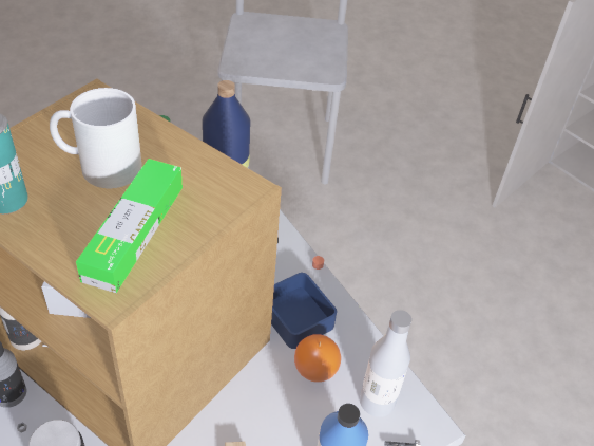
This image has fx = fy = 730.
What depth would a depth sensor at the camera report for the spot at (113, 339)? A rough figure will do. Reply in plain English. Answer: About 845 mm from the camera.
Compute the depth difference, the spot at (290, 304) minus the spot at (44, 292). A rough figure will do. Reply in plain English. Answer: About 314 mm further away.
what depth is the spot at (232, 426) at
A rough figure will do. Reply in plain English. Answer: Depth: 1166 mm.
